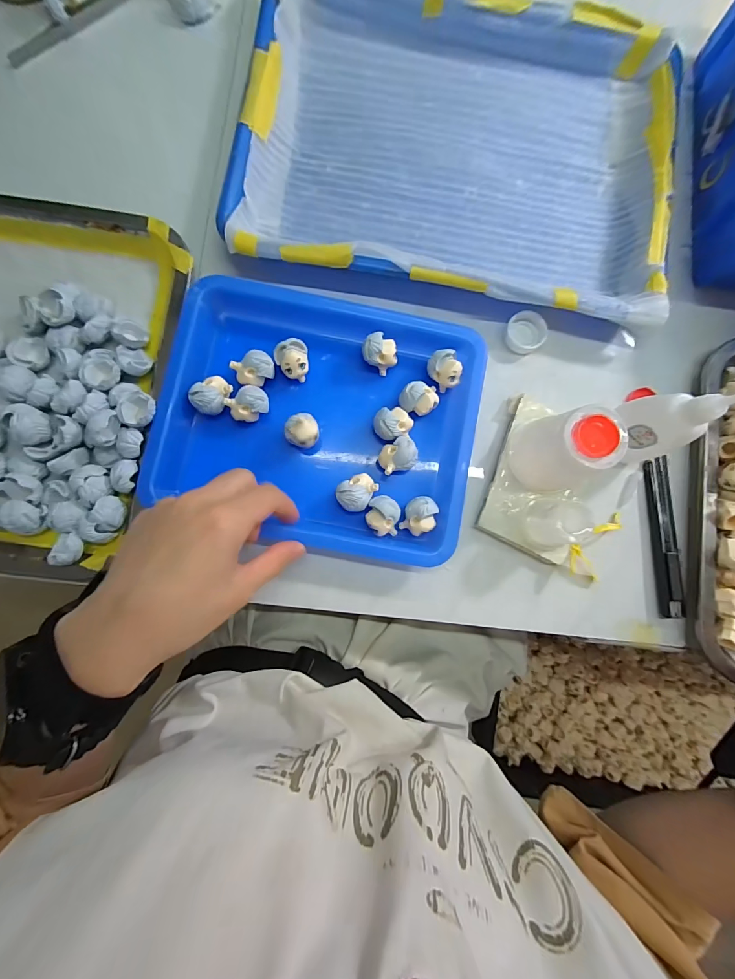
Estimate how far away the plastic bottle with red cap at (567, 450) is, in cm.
25.7
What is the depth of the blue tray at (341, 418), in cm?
27.2
